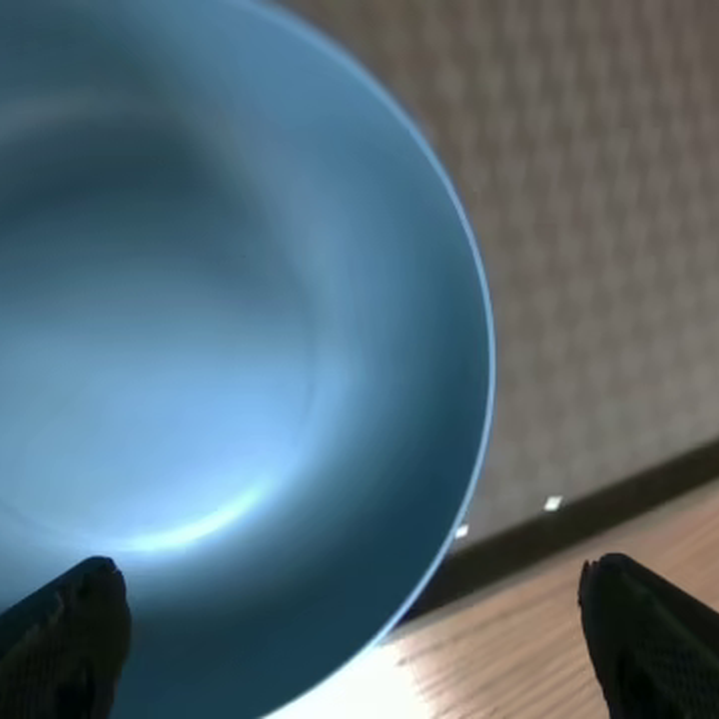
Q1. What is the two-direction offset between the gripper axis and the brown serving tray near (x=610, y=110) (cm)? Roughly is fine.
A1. 11 right, 5 up

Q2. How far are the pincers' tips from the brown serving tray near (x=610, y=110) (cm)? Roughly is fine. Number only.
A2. 24

